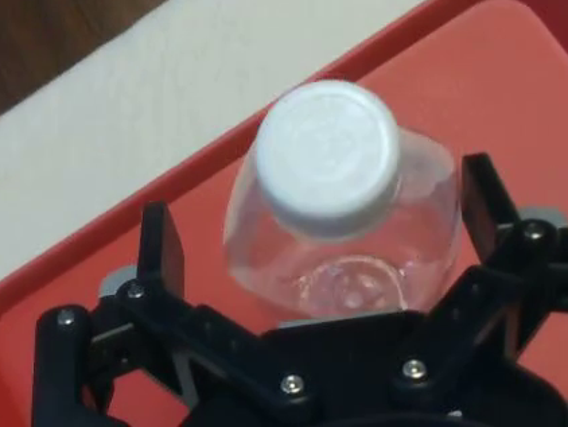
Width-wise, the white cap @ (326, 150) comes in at 32 millimeters.
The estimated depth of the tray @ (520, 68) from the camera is 398 millimeters.
